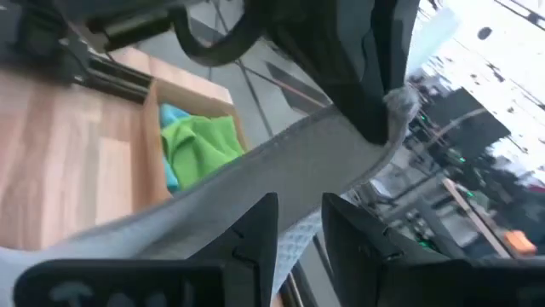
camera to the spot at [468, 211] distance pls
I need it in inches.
92.4

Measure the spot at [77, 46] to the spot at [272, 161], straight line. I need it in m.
0.475

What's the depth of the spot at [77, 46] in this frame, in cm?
44.5

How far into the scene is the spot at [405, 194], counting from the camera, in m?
3.169

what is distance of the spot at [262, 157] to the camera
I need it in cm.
14.5

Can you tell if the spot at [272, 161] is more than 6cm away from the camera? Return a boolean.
True

